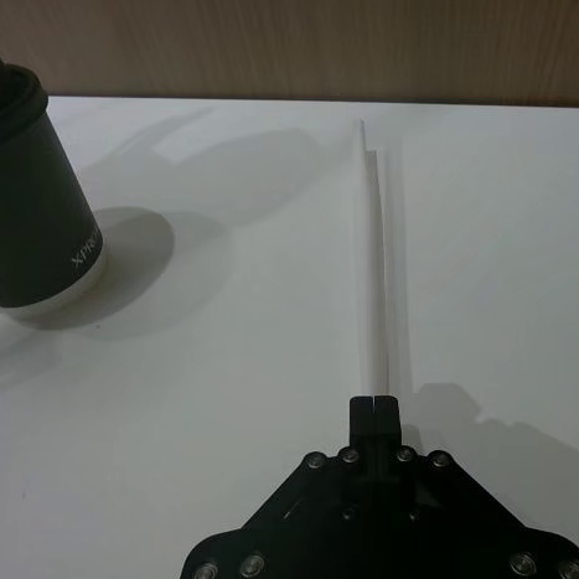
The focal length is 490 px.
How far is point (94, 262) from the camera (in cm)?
24.7
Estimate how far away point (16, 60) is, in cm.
41.3
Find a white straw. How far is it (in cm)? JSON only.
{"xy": [373, 244], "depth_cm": 25.3}
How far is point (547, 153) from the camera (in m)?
0.290
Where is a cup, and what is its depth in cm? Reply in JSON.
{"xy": [11, 182], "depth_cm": 19.0}
